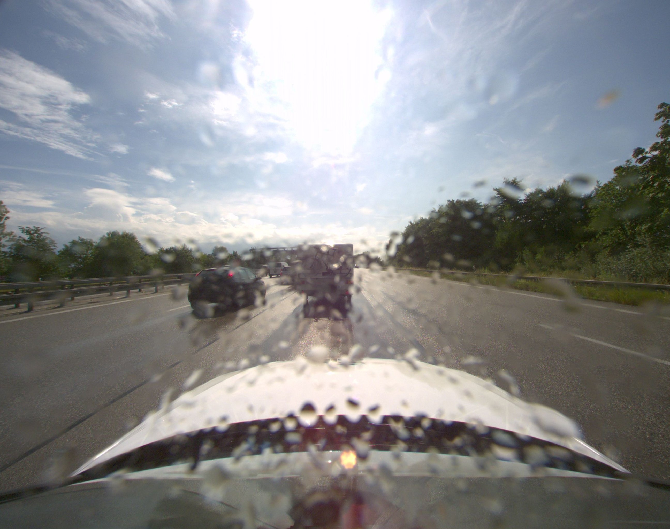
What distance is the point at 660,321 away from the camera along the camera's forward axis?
6.19 m

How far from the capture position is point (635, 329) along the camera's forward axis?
218 inches

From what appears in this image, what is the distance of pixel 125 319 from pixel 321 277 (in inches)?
232

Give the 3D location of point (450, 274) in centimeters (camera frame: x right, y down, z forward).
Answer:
(1078, 107, 2445)

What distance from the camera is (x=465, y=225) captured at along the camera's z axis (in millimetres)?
27389

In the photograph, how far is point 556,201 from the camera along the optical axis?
23.8 metres

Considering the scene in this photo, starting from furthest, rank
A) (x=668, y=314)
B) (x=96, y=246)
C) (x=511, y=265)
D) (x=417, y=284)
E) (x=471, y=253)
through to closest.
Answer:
1. (x=96, y=246)
2. (x=471, y=253)
3. (x=511, y=265)
4. (x=417, y=284)
5. (x=668, y=314)

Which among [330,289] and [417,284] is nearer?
[330,289]

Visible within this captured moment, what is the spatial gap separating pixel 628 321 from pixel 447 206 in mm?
25018

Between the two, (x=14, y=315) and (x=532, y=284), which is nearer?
(x=14, y=315)

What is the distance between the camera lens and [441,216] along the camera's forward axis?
3364 centimetres

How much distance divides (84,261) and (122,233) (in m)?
8.73

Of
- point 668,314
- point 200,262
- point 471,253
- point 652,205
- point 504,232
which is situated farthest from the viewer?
point 200,262

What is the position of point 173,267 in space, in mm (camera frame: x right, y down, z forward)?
(-36104, 933, 54454)

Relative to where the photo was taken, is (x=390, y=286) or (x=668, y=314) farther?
(x=390, y=286)

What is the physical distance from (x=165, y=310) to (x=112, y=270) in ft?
143

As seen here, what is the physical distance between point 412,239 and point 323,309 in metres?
40.2

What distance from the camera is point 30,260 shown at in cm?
3767

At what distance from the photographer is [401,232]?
49784 millimetres

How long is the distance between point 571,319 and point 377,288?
31.9 ft

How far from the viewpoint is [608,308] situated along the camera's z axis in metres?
8.14

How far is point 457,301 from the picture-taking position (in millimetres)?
9817

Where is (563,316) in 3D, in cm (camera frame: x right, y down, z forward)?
(620, 146, 695)
